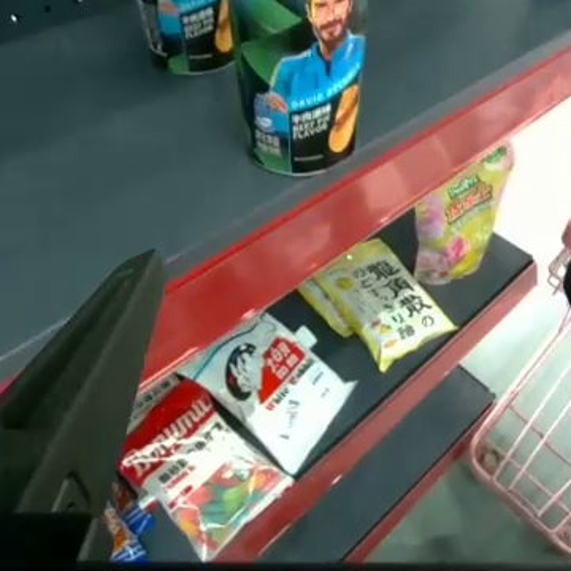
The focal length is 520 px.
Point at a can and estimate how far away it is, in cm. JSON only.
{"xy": [300, 37], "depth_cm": 23.4}
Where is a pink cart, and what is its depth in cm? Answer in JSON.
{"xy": [543, 429], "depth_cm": 110.0}
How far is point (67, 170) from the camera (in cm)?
30.1
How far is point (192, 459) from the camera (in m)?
0.574
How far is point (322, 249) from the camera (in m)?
0.299
